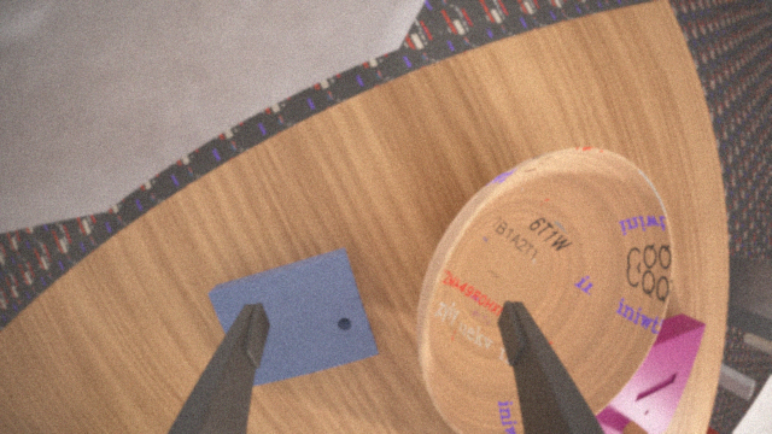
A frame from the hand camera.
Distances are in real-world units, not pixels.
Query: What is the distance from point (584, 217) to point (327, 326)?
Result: About 14.1 centimeters.
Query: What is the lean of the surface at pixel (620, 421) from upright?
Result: About 89°.
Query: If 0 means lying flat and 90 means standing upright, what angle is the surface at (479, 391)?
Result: About 60°.
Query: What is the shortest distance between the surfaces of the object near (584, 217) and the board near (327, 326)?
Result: About 2.9 centimeters.
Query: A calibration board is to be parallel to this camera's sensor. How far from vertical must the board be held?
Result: About 79°.
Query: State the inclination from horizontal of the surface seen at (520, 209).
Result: About 44°.
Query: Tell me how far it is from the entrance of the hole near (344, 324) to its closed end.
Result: About 1.0 centimeters.
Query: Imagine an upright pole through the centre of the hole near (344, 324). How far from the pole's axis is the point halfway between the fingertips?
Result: About 2.3 centimeters.
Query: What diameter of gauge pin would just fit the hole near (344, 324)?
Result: About 0.7 centimeters.
